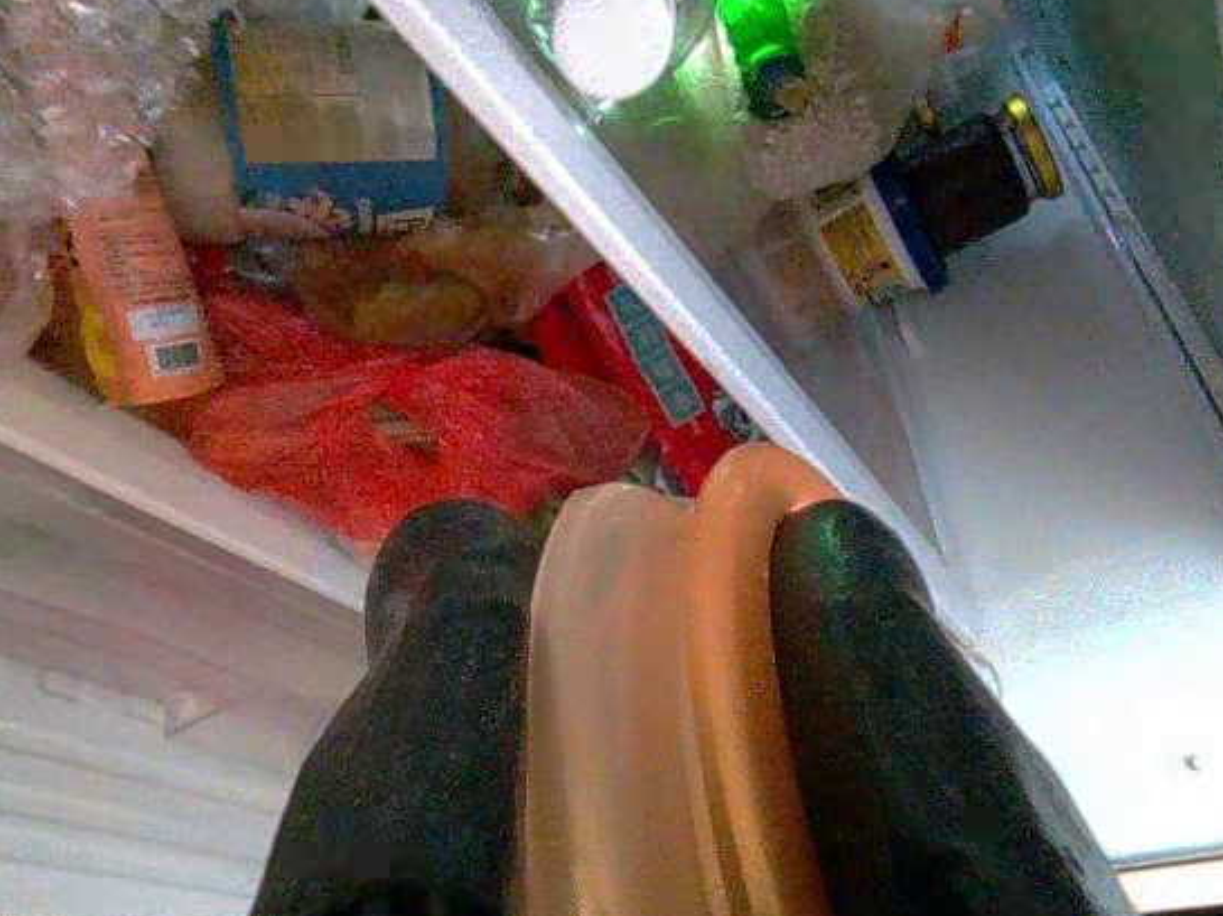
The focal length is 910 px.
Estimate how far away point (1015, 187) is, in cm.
49.7
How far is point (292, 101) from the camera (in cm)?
31.4
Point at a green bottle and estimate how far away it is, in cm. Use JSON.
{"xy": [780, 66], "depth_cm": 41.5}
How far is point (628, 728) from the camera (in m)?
0.07
